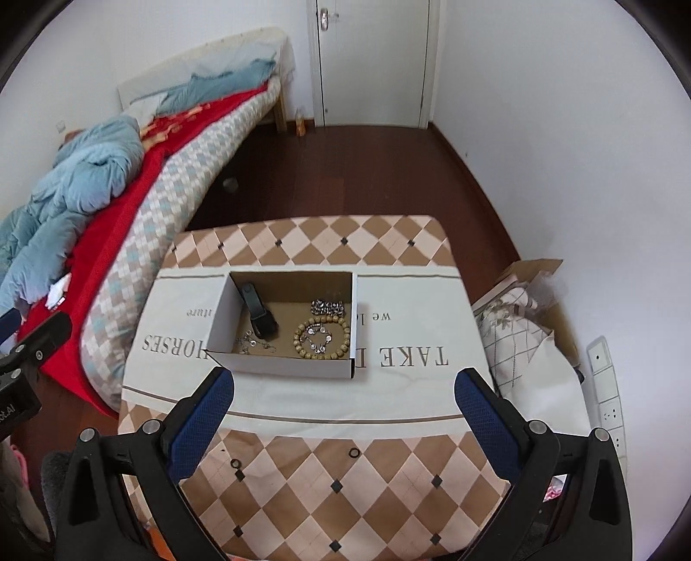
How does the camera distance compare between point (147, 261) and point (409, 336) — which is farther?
point (147, 261)

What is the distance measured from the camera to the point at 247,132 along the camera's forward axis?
1011 millimetres

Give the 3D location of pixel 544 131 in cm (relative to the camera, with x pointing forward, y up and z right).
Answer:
(61.5, 58.6, 72.7)

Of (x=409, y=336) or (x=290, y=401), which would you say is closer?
(x=290, y=401)

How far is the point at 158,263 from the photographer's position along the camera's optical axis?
512 millimetres

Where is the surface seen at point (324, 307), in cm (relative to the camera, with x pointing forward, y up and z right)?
(39.1, -2.0, -2.8)

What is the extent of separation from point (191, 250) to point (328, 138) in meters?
1.654

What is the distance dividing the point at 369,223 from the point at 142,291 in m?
0.508

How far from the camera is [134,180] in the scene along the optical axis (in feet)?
1.923

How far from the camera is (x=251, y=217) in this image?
4.004ft

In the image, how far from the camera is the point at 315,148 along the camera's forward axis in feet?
5.358

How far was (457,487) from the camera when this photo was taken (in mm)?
243

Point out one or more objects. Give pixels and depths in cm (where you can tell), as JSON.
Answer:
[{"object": "cardboard carton", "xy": [531, 285], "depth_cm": 67.2}, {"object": "silver chain", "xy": [255, 343]}, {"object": "black wristband", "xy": [259, 311], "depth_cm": 34.0}, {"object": "open white cardboard box", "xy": [285, 365], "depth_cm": 29.9}, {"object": "wooden bead bracelet", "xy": [322, 337]}, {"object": "cloth-covered table", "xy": [389, 475], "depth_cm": 26.1}]

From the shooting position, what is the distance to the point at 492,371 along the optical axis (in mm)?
620

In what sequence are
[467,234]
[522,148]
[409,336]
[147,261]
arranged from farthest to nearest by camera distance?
[467,234] > [522,148] > [147,261] > [409,336]

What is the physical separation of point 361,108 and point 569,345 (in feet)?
6.880

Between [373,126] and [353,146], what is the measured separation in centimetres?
48.0

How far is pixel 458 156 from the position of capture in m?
1.442
